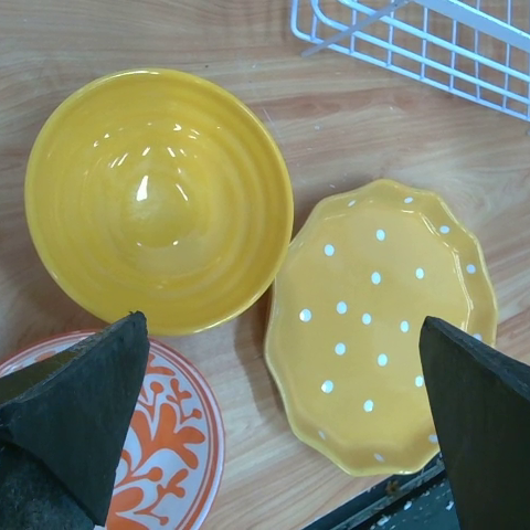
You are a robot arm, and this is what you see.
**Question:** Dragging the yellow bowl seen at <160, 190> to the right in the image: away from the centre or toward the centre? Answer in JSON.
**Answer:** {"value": "toward the centre"}

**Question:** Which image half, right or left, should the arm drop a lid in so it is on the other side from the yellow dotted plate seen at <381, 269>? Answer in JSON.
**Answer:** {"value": "left"}

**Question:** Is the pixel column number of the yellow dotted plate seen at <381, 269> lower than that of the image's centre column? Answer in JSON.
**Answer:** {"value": "no"}

